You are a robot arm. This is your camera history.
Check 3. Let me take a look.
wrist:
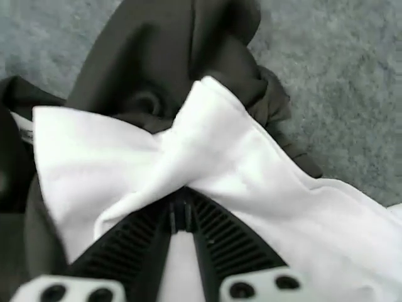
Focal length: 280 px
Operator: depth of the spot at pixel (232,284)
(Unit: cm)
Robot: 7.3 cm.
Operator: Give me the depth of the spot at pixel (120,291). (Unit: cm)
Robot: 7.1 cm.
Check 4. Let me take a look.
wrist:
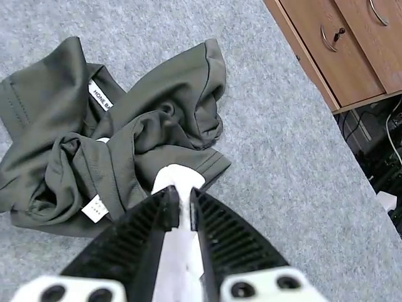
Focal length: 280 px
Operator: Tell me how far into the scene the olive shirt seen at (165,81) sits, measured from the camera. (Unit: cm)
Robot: 23.2 cm.
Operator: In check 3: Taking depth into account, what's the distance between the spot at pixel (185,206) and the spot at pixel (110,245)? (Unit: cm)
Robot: 3.4 cm.
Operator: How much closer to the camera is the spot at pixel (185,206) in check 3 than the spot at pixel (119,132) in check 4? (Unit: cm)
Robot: 10.2 cm.
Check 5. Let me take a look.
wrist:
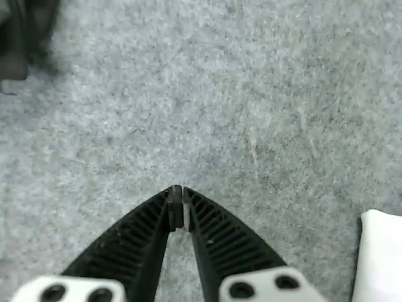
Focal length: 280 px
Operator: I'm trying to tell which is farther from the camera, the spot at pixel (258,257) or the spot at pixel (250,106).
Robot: The spot at pixel (250,106).
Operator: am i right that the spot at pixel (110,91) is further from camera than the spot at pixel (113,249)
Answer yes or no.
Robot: Yes.
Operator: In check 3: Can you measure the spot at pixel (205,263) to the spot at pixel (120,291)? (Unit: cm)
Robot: 2.6 cm.
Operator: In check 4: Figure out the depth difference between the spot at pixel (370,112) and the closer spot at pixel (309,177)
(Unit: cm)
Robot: 92.4 cm.
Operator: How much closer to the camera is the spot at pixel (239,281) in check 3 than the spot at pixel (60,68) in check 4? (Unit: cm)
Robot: 13.6 cm.
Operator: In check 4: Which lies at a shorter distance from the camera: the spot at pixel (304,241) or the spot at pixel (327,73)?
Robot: The spot at pixel (304,241).
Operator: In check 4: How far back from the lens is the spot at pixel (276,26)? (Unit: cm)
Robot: 33.3 cm.
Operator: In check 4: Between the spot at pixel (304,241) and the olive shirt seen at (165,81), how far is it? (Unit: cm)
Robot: 22.5 cm.
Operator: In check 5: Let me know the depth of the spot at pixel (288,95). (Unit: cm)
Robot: 15.7 cm.
